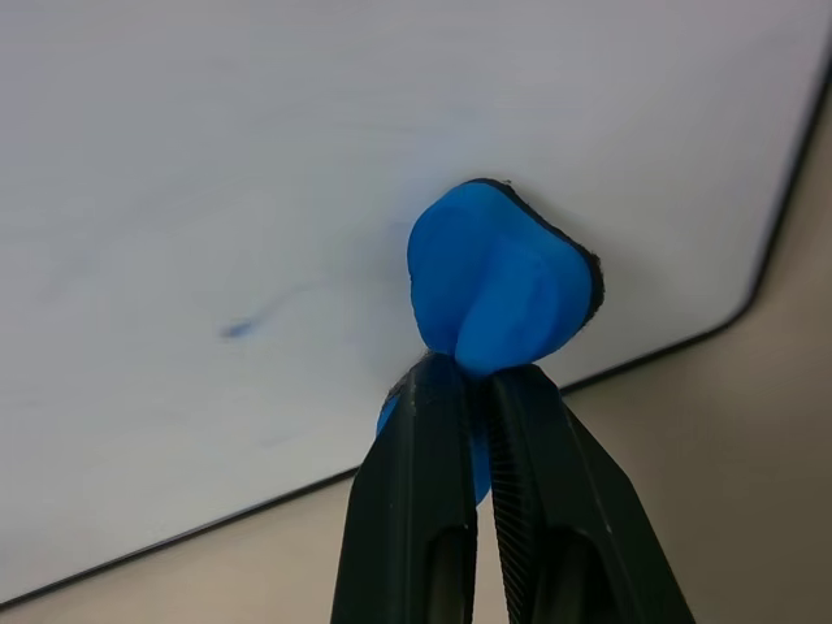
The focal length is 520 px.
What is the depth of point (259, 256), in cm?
9.0
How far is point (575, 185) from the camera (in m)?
0.091
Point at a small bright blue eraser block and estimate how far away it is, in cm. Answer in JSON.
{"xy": [494, 286], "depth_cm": 7.9}
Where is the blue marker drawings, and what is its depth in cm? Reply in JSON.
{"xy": [237, 329], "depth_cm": 9.9}
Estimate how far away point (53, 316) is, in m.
0.089
